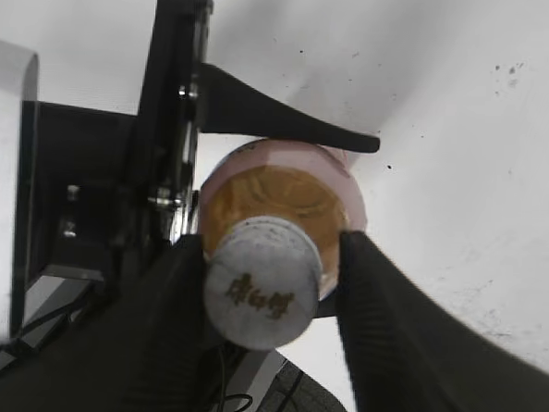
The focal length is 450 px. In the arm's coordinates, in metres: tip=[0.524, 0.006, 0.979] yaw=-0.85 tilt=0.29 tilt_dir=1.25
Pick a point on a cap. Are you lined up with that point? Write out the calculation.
Cap: pixel (266, 268)
Going straight down, the gripper lands at: (273, 268)
Offset right in the image ≈ 0.000 m
Offset up in the image ≈ 0.005 m
Image right, in the arm's axes = (cos(yaw), sin(yaw)) = (cos(-0.85), sin(-0.85)) = (0.660, -0.751)
Image up, in the arm's axes = (-sin(yaw), cos(yaw)) = (0.751, 0.660)
Move = offset right · image right + offset up · image up = 0.000 · (0.660, -0.751) + 0.005 · (0.751, 0.660) = (0.004, 0.003) m
Goal = tip + move = (0.524, 0.006) + (0.004, 0.003) = (0.528, 0.009) m
Length of the move = √(0.004² + 0.003²) = 0.005 m
Lined up (within 0.02 m)? 0.005 < 0.02, so yes
